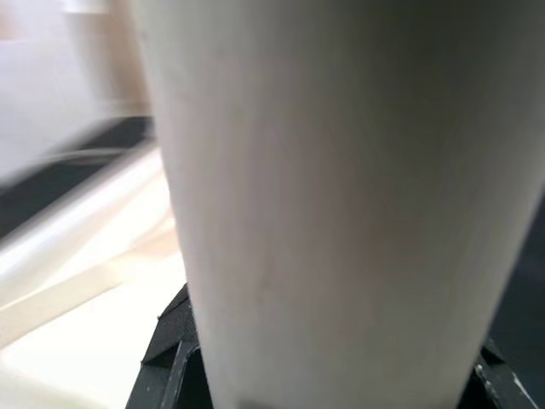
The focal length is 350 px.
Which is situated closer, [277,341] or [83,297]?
[277,341]

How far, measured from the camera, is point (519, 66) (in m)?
0.04

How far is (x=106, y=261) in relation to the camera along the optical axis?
0.29m

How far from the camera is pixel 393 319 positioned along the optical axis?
4.9cm

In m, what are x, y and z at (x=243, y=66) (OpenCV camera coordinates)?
(-0.003, -0.015, 0.037)

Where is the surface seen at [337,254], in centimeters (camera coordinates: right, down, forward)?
(0.8, 0.7, 4.5)

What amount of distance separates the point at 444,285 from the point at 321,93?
0.03m

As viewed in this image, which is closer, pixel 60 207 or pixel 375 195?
pixel 375 195

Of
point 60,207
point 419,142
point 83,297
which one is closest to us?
point 419,142

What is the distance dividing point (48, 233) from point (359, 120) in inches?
14.84

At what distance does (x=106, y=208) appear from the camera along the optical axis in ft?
1.17

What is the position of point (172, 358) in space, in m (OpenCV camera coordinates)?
(-0.018, 0.028, 0.061)

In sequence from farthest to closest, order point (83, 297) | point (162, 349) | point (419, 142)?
point (83, 297), point (162, 349), point (419, 142)

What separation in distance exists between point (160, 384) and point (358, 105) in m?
0.06

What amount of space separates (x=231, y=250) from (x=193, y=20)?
30mm

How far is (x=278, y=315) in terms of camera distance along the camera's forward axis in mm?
52

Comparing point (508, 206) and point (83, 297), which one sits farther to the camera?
point (83, 297)

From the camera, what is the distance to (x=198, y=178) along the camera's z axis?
0.05 metres

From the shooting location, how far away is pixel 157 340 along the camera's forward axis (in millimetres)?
64

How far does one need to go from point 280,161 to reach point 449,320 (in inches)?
1.42

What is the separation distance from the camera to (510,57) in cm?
3.5

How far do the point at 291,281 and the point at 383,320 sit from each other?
0.01 m

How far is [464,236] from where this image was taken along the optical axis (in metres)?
0.04
